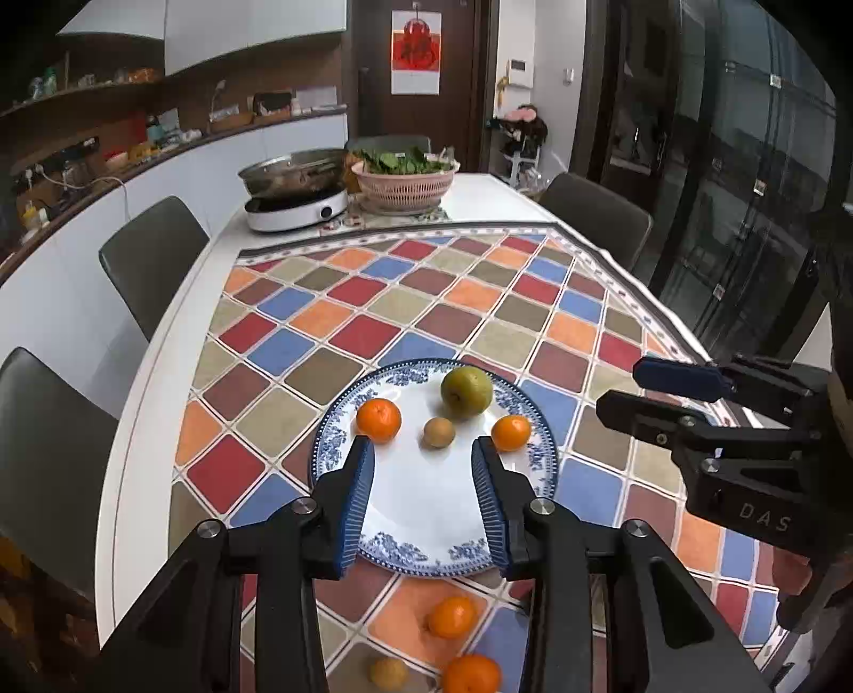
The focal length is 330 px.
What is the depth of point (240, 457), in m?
0.28
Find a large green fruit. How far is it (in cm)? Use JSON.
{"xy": [466, 388], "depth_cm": 28.9}
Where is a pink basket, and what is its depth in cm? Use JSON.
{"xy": [419, 191], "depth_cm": 62.5}
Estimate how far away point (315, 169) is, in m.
0.53
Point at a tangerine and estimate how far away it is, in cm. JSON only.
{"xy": [511, 432], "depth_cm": 27.6}
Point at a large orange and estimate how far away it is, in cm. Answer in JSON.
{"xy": [377, 417], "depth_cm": 27.7}
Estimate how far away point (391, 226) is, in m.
0.64
